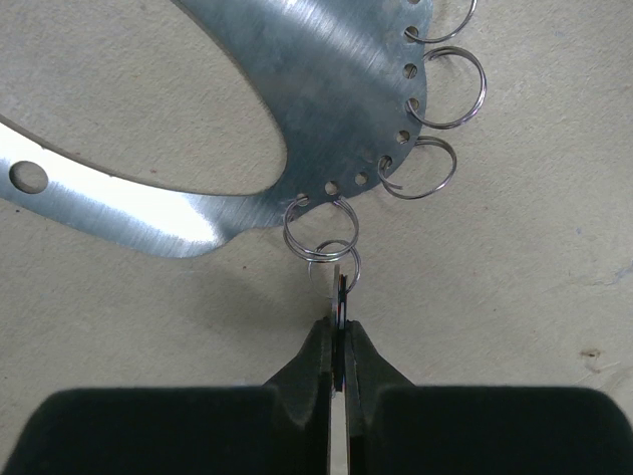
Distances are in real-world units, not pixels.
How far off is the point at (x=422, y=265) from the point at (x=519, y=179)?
1.8 inches.
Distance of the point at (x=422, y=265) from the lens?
6.1 inches.
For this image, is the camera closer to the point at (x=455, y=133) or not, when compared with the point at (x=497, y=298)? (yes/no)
Yes.
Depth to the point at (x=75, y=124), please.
4.8 inches.
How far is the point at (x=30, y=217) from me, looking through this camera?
5.1 inches.
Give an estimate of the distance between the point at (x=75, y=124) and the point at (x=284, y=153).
2.2 inches.
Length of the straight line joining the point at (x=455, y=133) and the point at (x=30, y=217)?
5.1 inches.
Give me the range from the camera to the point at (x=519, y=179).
5.8 inches.
